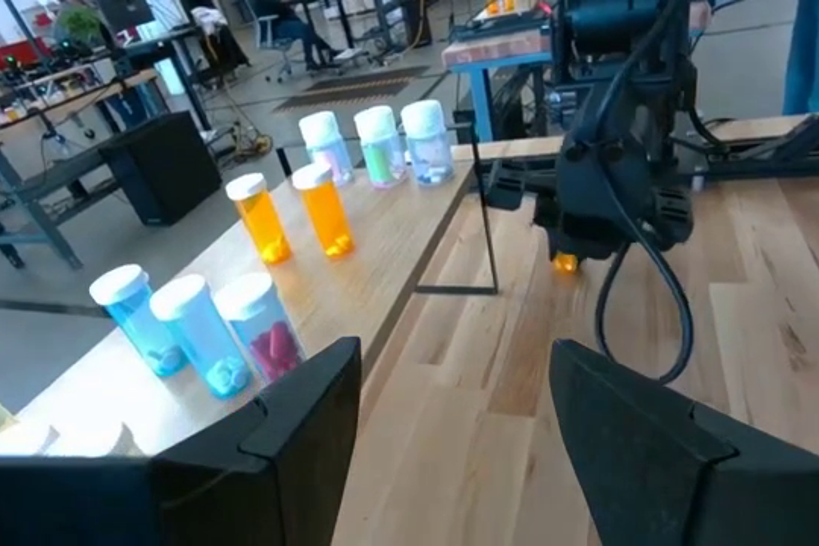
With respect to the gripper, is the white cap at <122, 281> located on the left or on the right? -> Left.
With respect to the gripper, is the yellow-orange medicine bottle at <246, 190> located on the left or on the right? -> Left.
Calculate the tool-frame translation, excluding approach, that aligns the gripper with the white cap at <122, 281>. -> It's 167 mm left and 34 mm down in the gripper's frame.
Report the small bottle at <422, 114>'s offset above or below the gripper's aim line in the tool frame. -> Moving 44 mm up aligns it.
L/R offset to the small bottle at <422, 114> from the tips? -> 10 mm left.
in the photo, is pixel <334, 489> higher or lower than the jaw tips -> In the photo, pixel <334, 489> appears lower than the jaw tips.
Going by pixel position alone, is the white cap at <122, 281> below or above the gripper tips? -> In the photo, the white cap at <122, 281> is above the gripper tips.
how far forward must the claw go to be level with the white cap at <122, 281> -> It's 143 mm.
